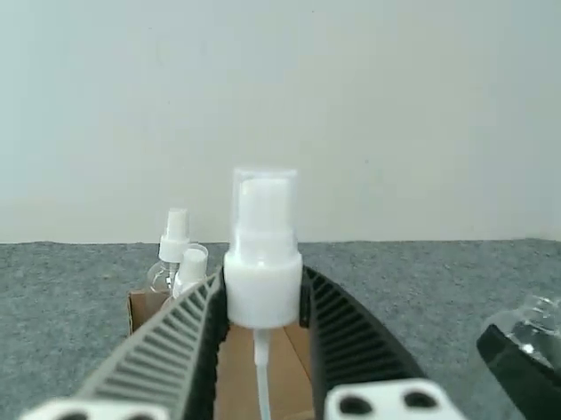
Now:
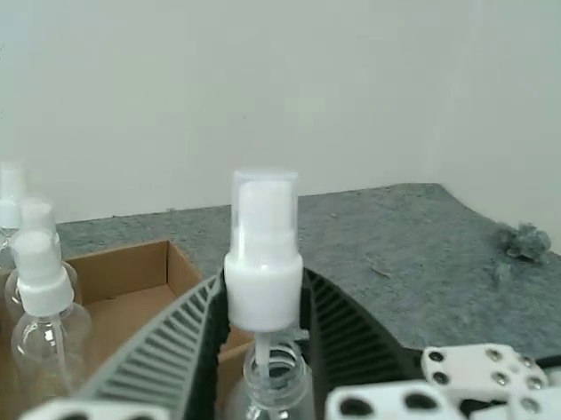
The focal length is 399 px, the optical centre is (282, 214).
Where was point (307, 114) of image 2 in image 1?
[431, 160]
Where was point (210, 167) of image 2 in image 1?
[327, 204]
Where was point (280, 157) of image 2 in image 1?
[397, 200]
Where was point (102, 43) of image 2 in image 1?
[251, 93]
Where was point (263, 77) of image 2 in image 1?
[391, 124]
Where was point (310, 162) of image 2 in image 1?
[428, 207]
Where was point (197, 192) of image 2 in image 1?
[312, 225]
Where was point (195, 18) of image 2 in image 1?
[334, 70]
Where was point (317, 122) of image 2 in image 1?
[441, 168]
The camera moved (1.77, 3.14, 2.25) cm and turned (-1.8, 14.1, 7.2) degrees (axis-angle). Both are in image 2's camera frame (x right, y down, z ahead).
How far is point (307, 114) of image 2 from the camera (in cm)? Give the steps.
Match in image 1: (431, 160)
Lens distortion: small
Without the rotation = (431, 160) rotated by (1.8, -14.1, -7.2) degrees = (319, 139)
Disparity in y = 139 − 114 = 25 px
Pixels from centre = 139 − 214 = -75 px
Depth = (focal length × move down − pixels from centre × move ahead) ÷ disparity = (399 × 3.14 − (-75) × 2.25) ÷ 25 = (1252.86 − (-168.75)) ÷ 25 = 1421.61 ÷ 25 = 56.9 cm
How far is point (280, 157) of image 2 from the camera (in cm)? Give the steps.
Match in image 1: (397, 200)
Lens distortion: small
Without the rotation = (397, 200) rotated by (1.8, -14.1, -7.2) degrees = (293, 180)
Disparity in y = 180 − 157 = 23 px
Pixels from centre = 180 − 214 = -34 px
Depth = (focal length × move down − pixels from centre × move ahead) ÷ disparity = (399 × 3.14 − (-34) × 2.25) ÷ 23 = (1252.86 − (-76.5)) ÷ 23 = 1329.36 ÷ 23 = 57.8 cm
